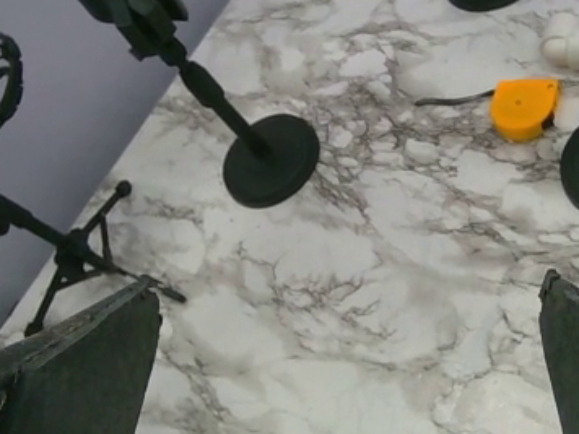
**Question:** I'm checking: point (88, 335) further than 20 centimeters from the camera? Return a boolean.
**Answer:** False

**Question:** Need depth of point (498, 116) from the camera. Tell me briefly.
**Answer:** About 54.5 centimeters.

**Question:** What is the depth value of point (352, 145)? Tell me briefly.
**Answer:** 63.8 centimeters or so.

